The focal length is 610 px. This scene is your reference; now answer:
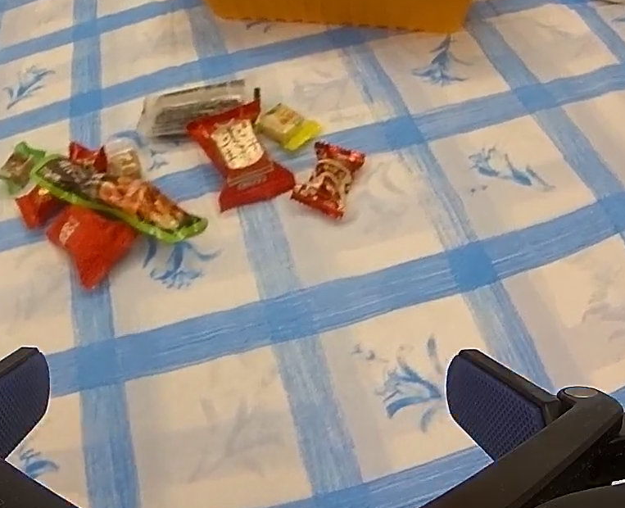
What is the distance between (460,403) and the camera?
0.423 feet

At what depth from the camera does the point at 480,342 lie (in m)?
0.324

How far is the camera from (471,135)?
41.1 cm

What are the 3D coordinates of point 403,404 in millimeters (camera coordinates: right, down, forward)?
(47, 77, 307)

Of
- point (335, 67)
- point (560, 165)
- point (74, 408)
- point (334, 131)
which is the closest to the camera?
point (74, 408)

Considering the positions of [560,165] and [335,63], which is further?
[335,63]

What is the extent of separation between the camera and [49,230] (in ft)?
1.252

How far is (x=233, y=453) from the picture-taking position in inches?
11.75

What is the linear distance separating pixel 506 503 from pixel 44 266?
366 mm

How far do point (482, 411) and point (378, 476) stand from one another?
0.602ft

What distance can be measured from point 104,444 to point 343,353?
138 millimetres

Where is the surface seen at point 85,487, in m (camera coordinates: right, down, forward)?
(-0.116, 0.125, 0.289)

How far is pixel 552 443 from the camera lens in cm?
7.8

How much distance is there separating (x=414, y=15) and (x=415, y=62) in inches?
1.70

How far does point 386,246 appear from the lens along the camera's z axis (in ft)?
1.195

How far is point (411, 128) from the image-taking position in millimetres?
421

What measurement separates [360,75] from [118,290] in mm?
243

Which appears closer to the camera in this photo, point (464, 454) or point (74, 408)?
point (464, 454)

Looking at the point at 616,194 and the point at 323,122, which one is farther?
the point at 323,122

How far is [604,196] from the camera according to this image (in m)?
0.372

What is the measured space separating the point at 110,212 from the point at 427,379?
0.697ft

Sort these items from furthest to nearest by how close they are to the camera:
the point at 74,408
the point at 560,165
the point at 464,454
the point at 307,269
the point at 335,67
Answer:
the point at 335,67 → the point at 560,165 → the point at 307,269 → the point at 74,408 → the point at 464,454

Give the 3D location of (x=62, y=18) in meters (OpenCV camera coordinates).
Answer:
(-0.251, -0.238, 0.552)
